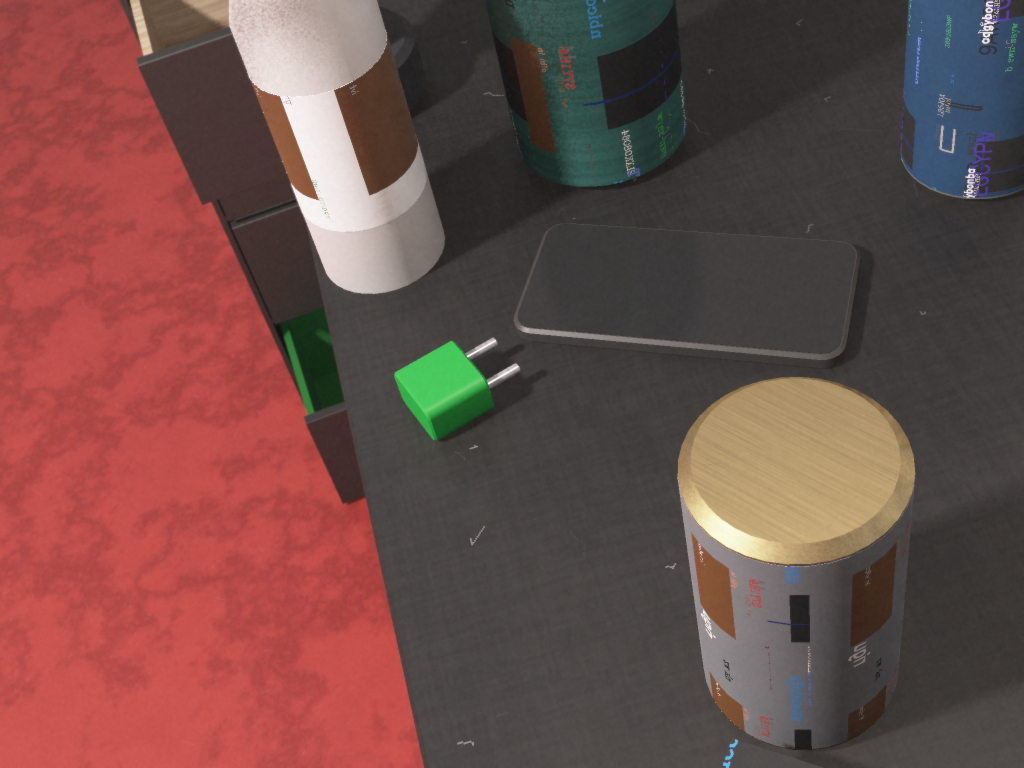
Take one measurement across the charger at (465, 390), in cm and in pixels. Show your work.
Physical span: about 3.4 cm
Edge pixels: (440, 347), (480, 415)
Span in pixels = sqrt((480 - 440)^2 + (415 - 347)^2) = 79 px
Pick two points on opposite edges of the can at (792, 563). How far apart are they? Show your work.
Physical span: about 6.2 cm
Edge pixels: (689, 563), (907, 563)
Span in pixels = 907 - 689 = 218 px
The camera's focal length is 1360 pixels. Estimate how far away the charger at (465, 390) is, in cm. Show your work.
Depth = focal length * physical span / span in pixels = 1360 * 3.4 / 79 = 58.5 cm
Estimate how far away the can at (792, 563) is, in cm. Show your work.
Depth = focal length * physical span / span in pixels = 1360 * 6.2 / 218 = 38.7 cm
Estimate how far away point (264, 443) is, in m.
1.660
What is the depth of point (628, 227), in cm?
61.9
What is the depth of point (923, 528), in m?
0.500
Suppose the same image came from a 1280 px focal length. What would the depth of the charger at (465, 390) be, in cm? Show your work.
Depth = focal length * physical span / span in pixels = 1280 * 3.4 / 79 = 55.1 cm
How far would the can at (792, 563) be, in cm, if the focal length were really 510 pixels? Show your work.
Depth = focal length * physical span / span in pixels = 510 * 6.2 / 218 = 14.5 cm
